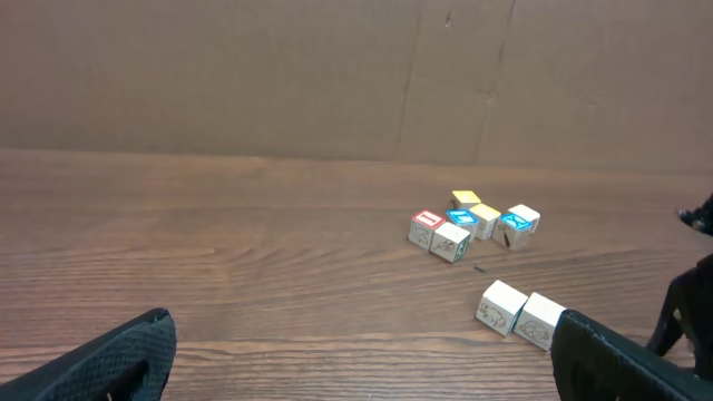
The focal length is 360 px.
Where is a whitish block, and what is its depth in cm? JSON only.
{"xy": [504, 300], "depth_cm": 31.4}
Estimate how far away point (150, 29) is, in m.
0.508
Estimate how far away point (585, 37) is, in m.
0.572
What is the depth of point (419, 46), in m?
0.553
